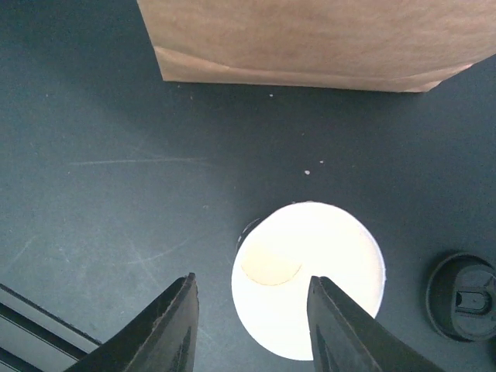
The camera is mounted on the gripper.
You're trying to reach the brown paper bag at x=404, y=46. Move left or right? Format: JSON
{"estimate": "right"}
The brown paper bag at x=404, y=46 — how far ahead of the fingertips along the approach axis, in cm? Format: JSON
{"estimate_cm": 13.8}
